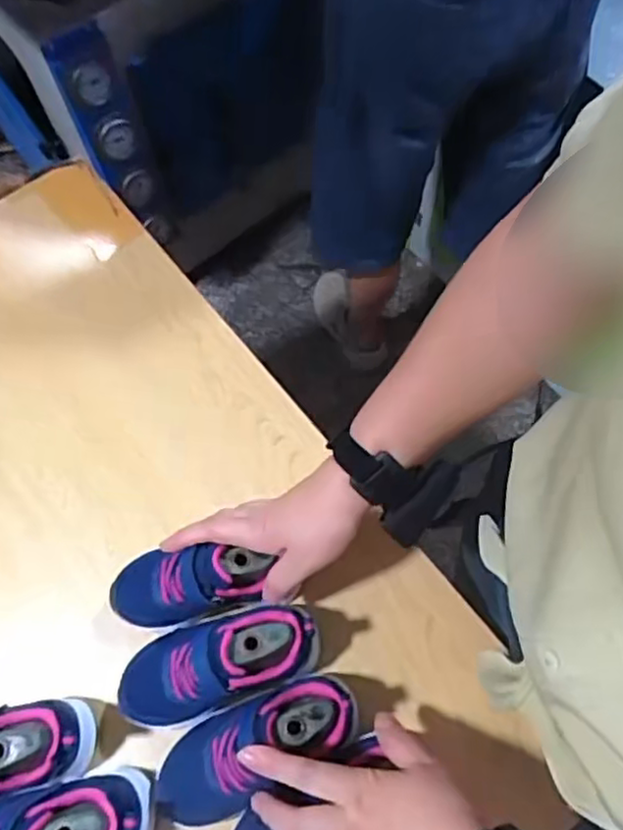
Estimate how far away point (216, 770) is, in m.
0.468
